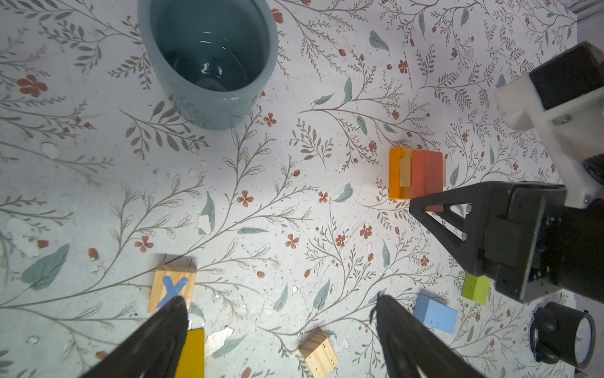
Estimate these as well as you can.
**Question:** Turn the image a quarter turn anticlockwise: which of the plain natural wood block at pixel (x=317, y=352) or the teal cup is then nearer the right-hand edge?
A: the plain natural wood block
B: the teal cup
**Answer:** A

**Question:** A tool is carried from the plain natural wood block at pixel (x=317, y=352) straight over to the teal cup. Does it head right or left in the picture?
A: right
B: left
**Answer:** B

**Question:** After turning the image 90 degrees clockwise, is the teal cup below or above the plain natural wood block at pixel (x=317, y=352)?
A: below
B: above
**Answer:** B

